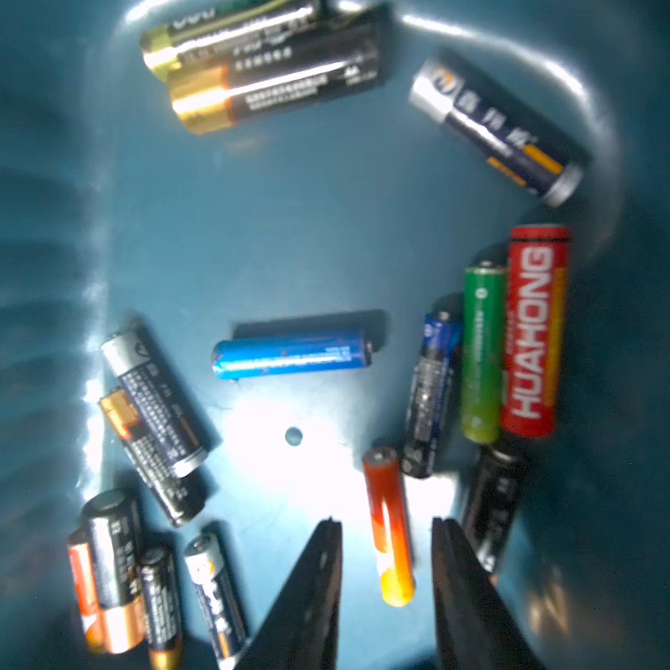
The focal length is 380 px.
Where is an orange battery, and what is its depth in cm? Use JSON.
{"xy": [381, 492], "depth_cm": 10.4}
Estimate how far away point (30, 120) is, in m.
0.085
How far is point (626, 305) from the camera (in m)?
0.085
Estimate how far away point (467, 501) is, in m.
0.109
